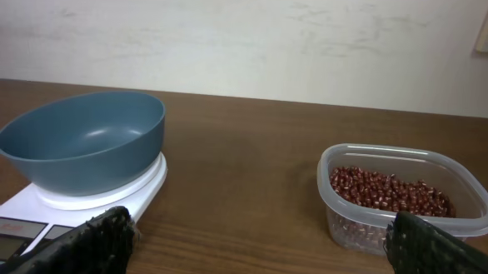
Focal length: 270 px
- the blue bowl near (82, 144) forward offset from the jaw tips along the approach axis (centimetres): 25.1
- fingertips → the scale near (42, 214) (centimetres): 31.7
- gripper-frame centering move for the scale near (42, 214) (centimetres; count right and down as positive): (-24.2, 13.9)
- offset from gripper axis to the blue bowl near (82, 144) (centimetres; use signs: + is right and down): (-25.3, 10.9)
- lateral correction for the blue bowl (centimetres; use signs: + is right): -25.3
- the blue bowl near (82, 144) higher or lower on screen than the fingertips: higher
